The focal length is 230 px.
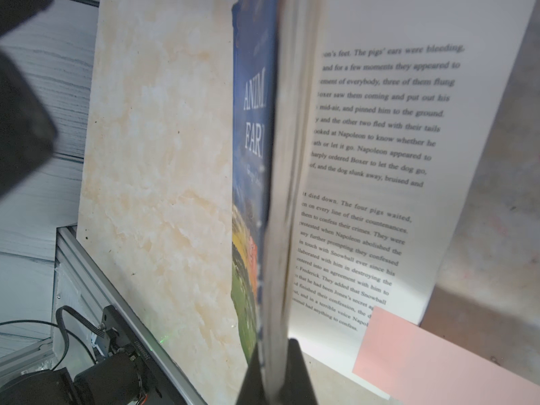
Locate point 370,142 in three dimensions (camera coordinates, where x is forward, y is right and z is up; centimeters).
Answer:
(14.0, 6.1, 3.4)

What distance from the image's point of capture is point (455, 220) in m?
0.128

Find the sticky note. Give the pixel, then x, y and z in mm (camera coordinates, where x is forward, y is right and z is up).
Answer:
(441, 365), at (132, 103, -92)

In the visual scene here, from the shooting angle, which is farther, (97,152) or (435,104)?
(97,152)

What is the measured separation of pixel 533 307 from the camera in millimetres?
114

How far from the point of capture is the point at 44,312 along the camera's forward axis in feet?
1.559

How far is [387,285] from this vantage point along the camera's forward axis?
14.2cm

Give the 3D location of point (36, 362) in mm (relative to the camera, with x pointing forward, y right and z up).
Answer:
(479, -508, -325)

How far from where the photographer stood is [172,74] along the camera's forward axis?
9.89 inches

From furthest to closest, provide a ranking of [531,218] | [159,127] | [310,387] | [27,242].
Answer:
[27,242], [159,127], [531,218], [310,387]

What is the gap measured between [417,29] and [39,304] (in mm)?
711

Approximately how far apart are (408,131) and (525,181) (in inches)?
2.34

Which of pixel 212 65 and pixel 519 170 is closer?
pixel 519 170

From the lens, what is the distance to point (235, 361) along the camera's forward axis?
0.227 m

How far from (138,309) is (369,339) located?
31.2 cm

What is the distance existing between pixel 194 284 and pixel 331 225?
0.176 m

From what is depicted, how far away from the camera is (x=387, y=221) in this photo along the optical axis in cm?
14.0

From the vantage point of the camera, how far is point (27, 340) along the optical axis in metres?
0.469
